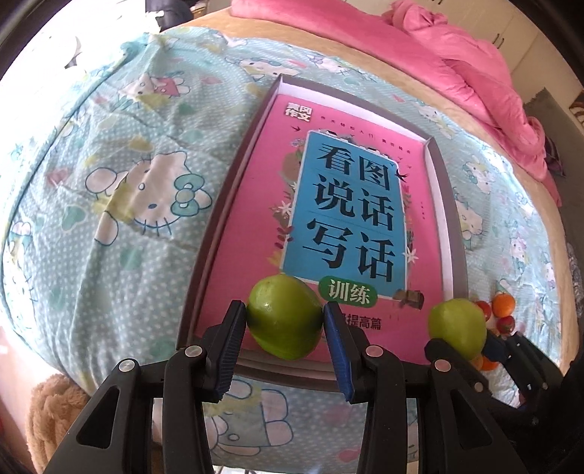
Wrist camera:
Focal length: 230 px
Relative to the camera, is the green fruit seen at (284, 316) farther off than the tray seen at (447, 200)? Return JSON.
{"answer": false}
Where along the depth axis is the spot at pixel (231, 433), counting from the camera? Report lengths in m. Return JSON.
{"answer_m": 0.12}
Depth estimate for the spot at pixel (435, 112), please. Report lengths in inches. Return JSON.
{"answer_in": 15}
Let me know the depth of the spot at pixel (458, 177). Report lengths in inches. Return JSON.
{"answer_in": 12}
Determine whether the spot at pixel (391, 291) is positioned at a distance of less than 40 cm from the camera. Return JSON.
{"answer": true}
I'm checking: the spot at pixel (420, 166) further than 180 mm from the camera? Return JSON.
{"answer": true}
